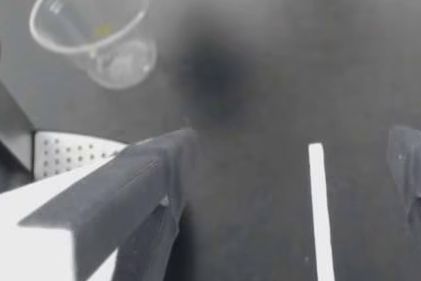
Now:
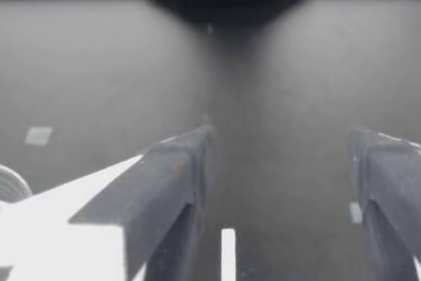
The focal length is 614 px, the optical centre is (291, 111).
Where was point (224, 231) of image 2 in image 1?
[311, 146]
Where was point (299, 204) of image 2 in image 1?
[387, 112]
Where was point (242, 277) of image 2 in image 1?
[332, 194]
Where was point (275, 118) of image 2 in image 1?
[357, 19]
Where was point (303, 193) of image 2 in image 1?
[391, 100]
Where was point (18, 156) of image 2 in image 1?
[104, 87]
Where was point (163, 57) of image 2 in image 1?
out of view
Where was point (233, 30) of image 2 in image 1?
out of view
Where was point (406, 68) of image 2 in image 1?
out of view
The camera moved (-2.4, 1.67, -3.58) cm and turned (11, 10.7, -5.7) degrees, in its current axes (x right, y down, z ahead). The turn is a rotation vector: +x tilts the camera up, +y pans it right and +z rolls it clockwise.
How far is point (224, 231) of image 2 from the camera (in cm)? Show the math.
In image 1: (311, 146)
Lens distortion: small
Without the rotation = (311, 146) rotated by (-11, -10.7, 5.7) degrees = (184, 264)
Parallax in x = 184 − 224 = -40 px
Pixels from centre = 184 − 291 = -107 px
Depth = (focal length × move right − pixels from centre × move ahead) / parallax = (614 × (-2.4) − (-107) × (-3.58)) / (-40) = (-1473.6 − 383.06) / (-40) = -1856.66 / (-40) = 46.4 cm
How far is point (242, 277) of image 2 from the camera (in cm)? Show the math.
In image 1: (332, 194)
Lens distortion: small
Without the rotation = (332, 194) rotated by (-11, -10.7, 5.7) degrees = (201, 318)
Parallax in x = 201 − 242 = -41 px
Pixels from centre = 201 − 291 = -90 px
Depth = (focal length × move right − pixels from centre × move ahead) / parallax = (614 × (-2.4) − (-90) × (-3.58)) / (-41) = (-1473.6 − 322.2) / (-41) = -1795.8 / (-41) = 43.8 cm
